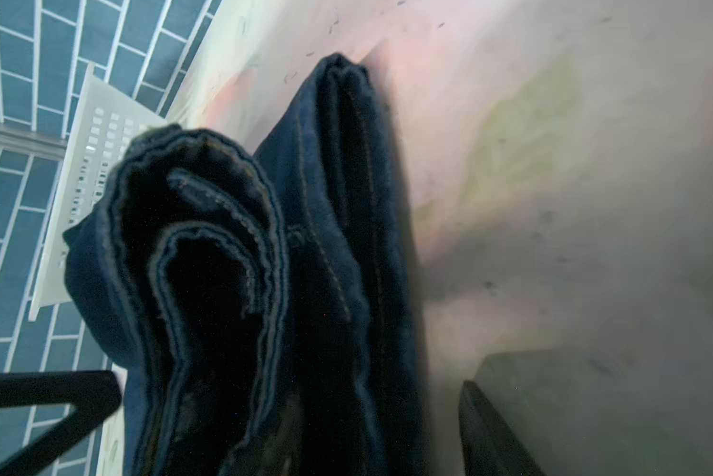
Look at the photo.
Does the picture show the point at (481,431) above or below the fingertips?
Below.
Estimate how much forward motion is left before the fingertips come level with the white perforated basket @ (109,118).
31.4 cm.
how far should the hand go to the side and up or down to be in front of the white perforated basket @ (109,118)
Left: 29.8 cm, up: 1.5 cm.
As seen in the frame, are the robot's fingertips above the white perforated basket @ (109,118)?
No.
